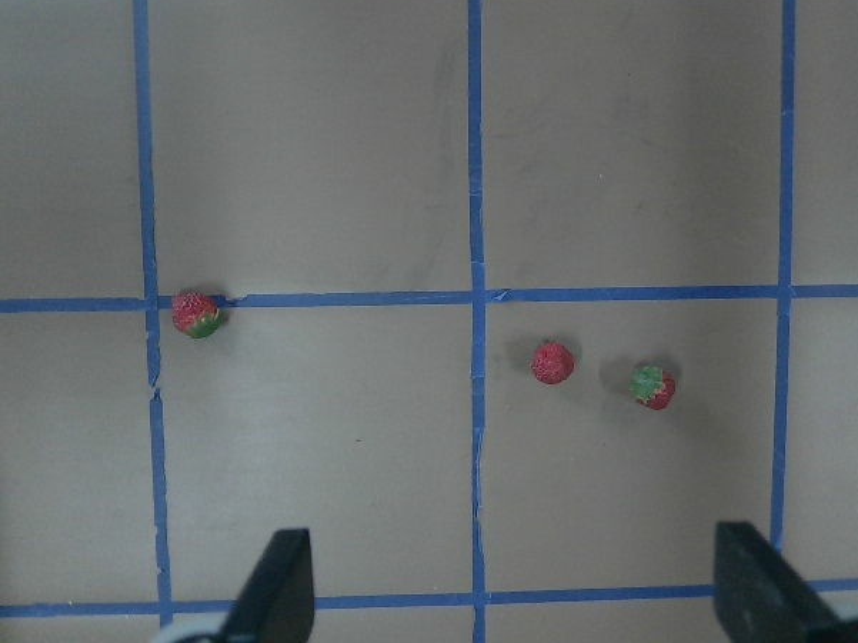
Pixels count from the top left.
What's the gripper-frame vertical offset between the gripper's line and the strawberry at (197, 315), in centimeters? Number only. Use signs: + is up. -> 1.7
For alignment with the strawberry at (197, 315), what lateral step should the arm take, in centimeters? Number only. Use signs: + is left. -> 19.9
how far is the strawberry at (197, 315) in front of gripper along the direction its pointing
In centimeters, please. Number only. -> 30.8
